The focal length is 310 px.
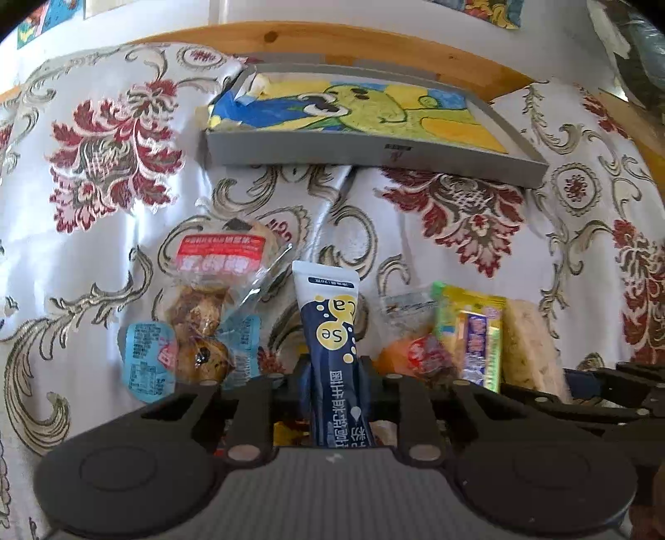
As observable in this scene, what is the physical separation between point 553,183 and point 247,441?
1.346 feet

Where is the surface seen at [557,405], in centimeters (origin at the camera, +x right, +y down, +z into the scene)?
(11.0, 5.8, 11.6)

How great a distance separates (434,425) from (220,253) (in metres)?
0.16

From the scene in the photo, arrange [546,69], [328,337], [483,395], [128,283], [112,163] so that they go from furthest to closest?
[546,69] → [112,163] → [128,283] → [328,337] → [483,395]

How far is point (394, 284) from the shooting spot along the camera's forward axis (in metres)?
0.23

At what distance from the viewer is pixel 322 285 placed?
176 millimetres

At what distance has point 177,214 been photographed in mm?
240

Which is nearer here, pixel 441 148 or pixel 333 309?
pixel 333 309

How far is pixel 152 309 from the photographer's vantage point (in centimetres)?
19.3

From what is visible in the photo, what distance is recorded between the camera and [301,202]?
0.24 metres

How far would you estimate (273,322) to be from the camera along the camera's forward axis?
195 millimetres

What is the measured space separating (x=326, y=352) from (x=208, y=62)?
37.5 cm

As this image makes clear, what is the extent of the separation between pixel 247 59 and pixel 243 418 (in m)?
0.49

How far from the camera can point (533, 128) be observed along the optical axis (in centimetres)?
31.9

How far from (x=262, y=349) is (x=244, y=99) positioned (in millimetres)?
298

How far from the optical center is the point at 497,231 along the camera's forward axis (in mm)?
245

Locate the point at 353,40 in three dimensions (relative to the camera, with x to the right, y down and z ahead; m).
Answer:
(0.028, -0.378, 0.355)

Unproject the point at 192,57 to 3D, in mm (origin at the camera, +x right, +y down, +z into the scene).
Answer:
(-179, -288, 271)

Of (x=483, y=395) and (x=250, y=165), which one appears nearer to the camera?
(x=483, y=395)

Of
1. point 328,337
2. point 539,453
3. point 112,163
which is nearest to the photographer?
point 539,453

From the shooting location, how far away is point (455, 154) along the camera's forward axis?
10.01 inches

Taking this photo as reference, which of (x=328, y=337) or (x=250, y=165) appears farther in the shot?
(x=250, y=165)

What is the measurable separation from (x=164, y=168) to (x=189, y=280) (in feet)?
0.45
